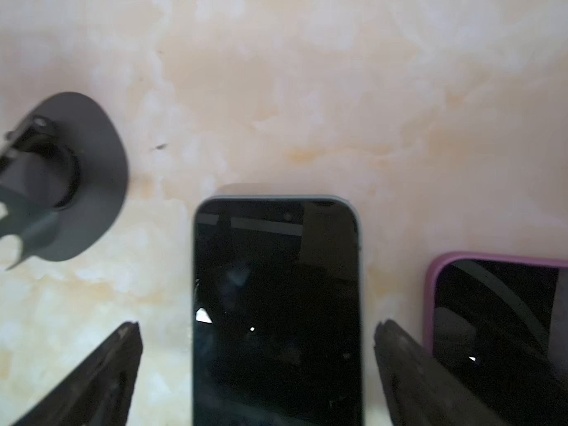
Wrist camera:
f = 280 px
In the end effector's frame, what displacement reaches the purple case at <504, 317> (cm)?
8.5cm to the right, 0.7cm up, 0.3cm forward
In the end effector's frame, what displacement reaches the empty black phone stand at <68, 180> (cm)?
9.9cm to the left, 2.3cm up, 6.6cm forward
